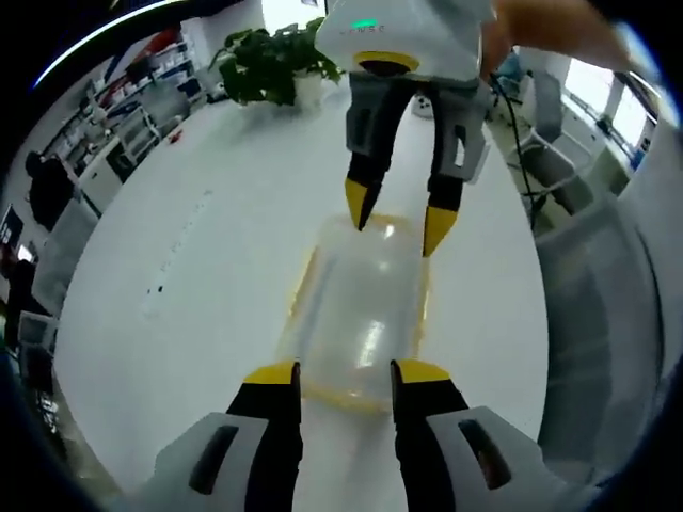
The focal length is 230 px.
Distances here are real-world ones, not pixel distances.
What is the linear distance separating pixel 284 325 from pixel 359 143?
0.677ft

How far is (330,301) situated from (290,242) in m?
0.102

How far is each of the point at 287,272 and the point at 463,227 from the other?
258 millimetres

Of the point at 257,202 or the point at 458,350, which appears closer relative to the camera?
the point at 458,350

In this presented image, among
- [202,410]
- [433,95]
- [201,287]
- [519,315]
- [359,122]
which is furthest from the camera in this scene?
[201,287]

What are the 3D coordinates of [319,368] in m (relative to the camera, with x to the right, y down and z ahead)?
(-0.030, 0.120, 0.222)

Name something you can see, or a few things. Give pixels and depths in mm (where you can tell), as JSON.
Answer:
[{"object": "clear plastic food container", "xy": [361, 309]}, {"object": "white round table", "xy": [204, 268], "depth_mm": 293}, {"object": "potted plant", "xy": [261, 66]}]

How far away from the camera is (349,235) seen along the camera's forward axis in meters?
0.306

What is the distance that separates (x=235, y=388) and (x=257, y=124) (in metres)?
0.617

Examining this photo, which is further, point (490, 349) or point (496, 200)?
point (496, 200)

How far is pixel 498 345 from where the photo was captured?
0.710 feet

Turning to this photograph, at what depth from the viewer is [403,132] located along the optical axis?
440mm

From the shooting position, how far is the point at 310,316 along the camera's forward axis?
25.3cm

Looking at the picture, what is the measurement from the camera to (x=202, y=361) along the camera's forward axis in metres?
0.224

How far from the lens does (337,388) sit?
0.210 metres

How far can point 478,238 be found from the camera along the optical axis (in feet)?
0.961

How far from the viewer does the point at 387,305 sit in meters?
0.254

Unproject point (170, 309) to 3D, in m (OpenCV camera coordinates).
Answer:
(-0.269, 0.080, 0.260)
